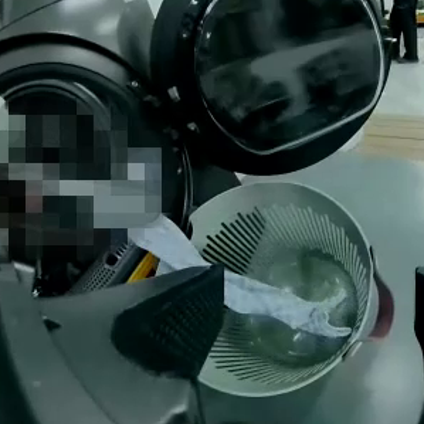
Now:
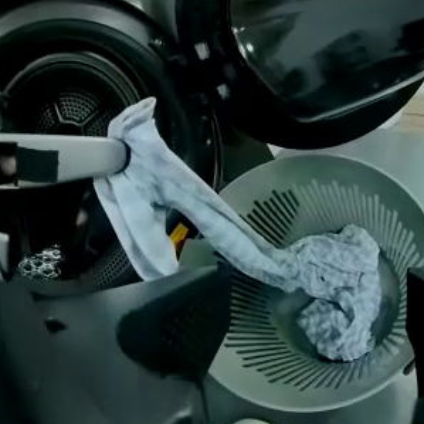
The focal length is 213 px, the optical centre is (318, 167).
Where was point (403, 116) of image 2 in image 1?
[363, 138]
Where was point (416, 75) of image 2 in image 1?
[362, 110]
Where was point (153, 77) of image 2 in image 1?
[129, 115]
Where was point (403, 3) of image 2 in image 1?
[348, 48]
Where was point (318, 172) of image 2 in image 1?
[276, 196]
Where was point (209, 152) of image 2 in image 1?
[179, 180]
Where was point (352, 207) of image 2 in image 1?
[308, 225]
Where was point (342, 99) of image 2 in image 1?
[295, 134]
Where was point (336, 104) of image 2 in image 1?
[290, 138]
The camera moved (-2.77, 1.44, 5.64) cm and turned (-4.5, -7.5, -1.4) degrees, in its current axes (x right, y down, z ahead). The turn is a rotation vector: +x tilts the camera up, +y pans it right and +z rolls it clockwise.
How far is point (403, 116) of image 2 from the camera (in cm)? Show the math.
Match in image 1: (363, 138)
Lens distortion: too large to triangulate
Depth ≈ 97.8 cm
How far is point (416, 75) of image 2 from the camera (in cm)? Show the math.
Match in image 1: (362, 110)
Lens distortion: too large to triangulate
Depth ≈ 34.4 cm
